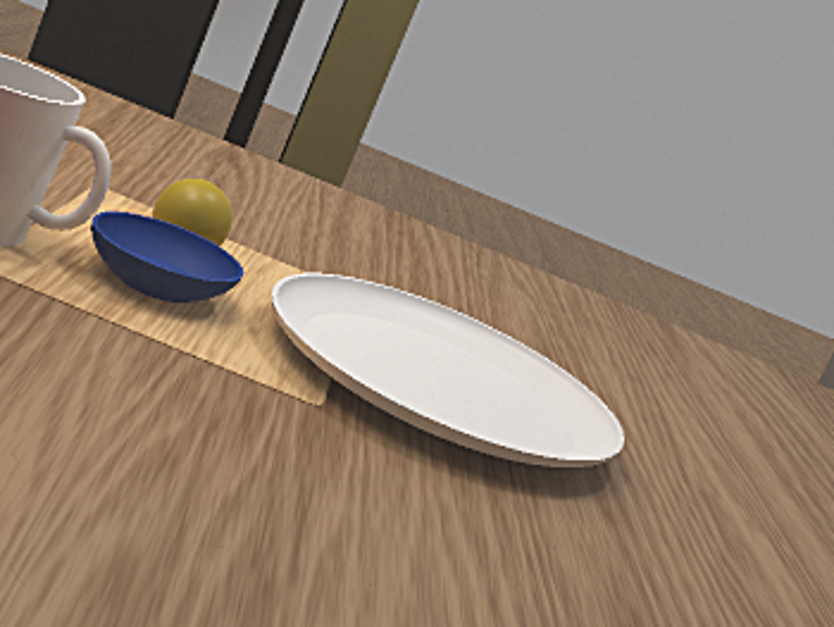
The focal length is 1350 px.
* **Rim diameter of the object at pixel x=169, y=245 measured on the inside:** 98 millimetres
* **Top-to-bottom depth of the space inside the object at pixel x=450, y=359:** 17 millimetres
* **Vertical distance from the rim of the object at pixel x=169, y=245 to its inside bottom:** 22 millimetres
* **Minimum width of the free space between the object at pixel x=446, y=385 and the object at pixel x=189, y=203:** 56 millimetres
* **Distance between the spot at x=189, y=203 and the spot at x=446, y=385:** 220 millimetres
